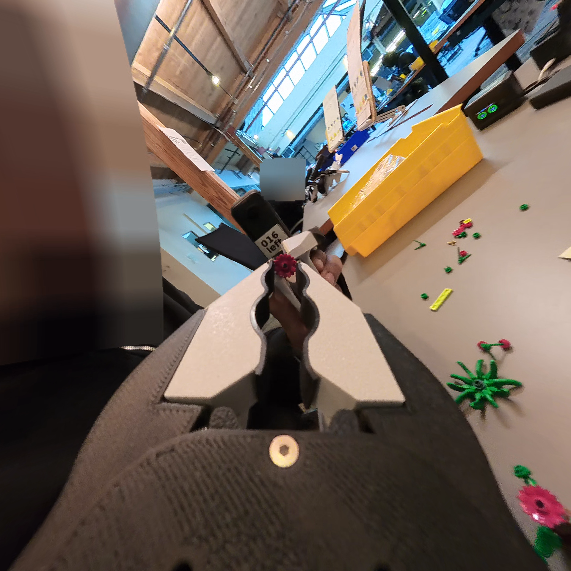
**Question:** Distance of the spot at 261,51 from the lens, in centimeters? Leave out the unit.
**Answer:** 472.6

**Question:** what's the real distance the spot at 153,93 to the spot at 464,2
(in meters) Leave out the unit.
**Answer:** 4.693

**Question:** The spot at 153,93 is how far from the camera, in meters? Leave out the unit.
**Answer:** 3.565

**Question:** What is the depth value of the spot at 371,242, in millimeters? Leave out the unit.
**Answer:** 507

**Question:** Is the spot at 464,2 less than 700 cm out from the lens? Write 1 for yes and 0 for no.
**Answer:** 1

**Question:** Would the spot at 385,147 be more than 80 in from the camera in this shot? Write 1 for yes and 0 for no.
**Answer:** 0

